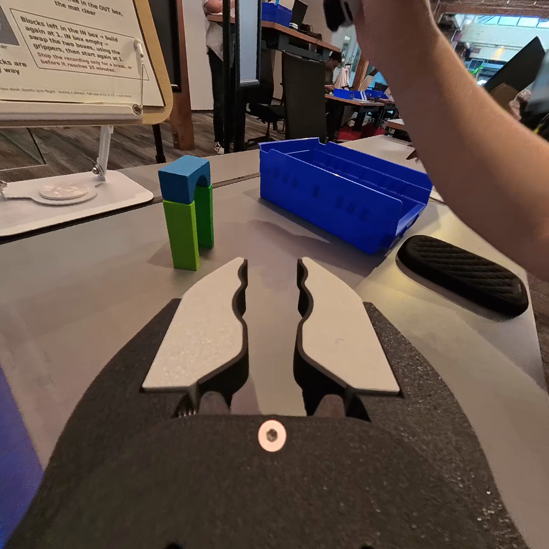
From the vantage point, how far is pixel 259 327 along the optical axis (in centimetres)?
25.0

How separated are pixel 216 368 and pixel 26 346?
239 millimetres

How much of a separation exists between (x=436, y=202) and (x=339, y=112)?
3.92 meters

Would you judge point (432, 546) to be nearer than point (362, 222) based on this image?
Yes

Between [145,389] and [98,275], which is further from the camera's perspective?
[98,275]

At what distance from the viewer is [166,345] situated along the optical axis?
74 mm

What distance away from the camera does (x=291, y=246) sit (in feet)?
1.24

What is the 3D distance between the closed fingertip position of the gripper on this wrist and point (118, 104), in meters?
0.33

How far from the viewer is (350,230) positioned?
38.9cm

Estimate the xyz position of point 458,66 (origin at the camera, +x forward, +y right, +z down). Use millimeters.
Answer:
(213, 170, -192)

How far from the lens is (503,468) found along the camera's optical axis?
0.607 feet

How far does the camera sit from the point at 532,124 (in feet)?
5.51

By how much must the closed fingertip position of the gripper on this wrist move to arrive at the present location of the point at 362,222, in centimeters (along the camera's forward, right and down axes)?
(22.4, 14.2, -7.5)

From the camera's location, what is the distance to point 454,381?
23.7 centimetres

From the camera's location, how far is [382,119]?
188.63 inches

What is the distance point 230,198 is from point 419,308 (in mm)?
386

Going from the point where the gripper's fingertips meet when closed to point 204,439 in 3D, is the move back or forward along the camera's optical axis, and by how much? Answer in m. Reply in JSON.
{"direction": "back", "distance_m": 0.096}

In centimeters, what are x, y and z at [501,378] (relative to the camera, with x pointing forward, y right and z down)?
(24.8, 24.4, 11.2)

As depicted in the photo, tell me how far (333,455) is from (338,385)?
19 mm

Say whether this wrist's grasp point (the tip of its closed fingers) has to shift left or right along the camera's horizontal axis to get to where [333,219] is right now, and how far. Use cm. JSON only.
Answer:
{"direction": "right", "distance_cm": 10.4}

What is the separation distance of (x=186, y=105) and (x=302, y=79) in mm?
1942

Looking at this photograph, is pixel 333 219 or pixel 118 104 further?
pixel 333 219

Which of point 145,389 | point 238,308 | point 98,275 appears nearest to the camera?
point 145,389

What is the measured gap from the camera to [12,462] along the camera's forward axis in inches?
5.73

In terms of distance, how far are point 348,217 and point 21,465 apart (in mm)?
426

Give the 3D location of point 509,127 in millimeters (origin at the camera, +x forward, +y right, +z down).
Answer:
(216, 220, -137)

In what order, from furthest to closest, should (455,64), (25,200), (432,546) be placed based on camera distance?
(25,200) → (455,64) → (432,546)
